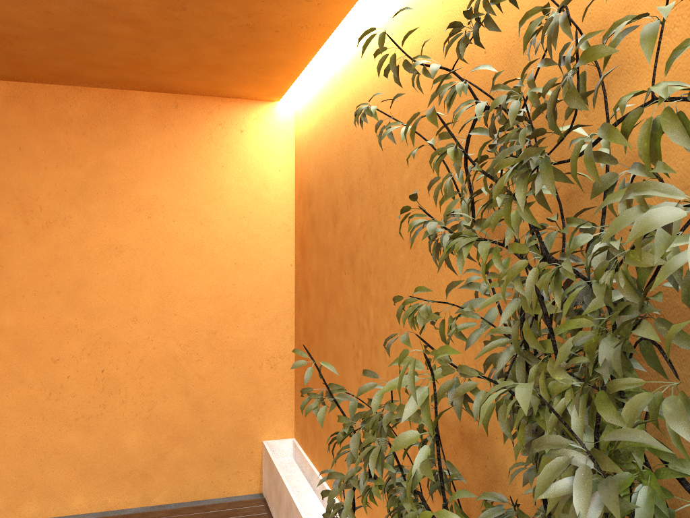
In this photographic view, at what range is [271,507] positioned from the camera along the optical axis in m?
4.22

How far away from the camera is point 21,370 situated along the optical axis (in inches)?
161

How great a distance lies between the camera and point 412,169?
2.46 metres

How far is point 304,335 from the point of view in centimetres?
431

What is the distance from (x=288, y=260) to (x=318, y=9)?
85.7 inches

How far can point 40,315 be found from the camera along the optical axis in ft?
13.5

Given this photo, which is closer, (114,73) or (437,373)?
(437,373)

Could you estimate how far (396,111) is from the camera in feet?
8.59

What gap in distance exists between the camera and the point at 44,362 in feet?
13.6

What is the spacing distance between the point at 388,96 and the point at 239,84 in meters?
1.74

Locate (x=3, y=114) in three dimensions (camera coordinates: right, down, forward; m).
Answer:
(-2.31, -0.98, 4.03)

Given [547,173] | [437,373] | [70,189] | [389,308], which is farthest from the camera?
[70,189]

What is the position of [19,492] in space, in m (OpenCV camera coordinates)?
(-2.23, 1.60, 4.10)

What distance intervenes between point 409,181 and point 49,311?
292 centimetres

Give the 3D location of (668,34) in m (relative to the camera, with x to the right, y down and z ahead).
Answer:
(0.65, -0.46, 1.21)

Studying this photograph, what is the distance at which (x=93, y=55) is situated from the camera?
351cm

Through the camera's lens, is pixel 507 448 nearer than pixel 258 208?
Yes

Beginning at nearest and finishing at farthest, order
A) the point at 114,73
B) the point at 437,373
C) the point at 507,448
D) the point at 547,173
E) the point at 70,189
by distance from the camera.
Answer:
the point at 547,173, the point at 437,373, the point at 507,448, the point at 114,73, the point at 70,189

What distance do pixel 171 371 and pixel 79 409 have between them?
2.18ft

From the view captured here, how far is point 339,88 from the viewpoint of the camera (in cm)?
346

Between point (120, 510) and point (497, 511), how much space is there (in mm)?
3708

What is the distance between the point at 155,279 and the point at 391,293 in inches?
90.3

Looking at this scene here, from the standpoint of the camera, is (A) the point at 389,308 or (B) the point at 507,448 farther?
(A) the point at 389,308
